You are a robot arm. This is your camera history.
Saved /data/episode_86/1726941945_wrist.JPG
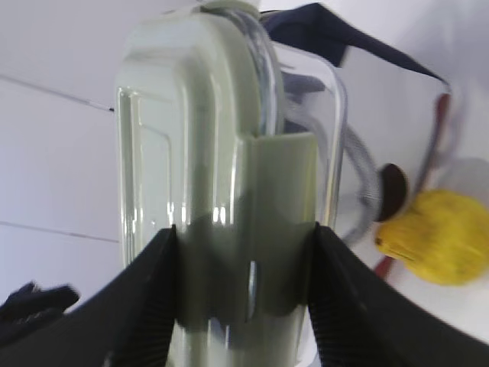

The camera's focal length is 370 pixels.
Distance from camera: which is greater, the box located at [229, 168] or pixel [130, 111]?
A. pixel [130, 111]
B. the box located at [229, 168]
A
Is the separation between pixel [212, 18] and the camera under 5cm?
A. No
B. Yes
A
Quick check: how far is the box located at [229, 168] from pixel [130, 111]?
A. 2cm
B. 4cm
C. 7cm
C
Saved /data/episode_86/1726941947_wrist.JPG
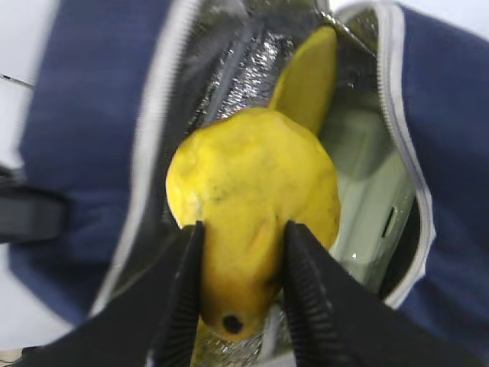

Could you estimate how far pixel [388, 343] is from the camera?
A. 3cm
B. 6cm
B
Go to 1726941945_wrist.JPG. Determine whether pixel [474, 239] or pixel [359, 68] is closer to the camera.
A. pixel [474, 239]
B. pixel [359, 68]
A
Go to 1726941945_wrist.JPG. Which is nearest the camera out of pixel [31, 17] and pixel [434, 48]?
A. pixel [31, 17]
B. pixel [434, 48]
B
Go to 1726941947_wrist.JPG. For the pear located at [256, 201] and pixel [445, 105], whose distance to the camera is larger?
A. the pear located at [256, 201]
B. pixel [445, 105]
B
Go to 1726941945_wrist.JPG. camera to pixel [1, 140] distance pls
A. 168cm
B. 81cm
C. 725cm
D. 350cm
B
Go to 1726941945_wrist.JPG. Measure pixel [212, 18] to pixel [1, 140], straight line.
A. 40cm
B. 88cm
B
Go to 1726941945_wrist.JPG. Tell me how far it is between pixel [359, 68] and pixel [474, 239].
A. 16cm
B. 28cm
A
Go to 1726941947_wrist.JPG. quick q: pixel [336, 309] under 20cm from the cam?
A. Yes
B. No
A
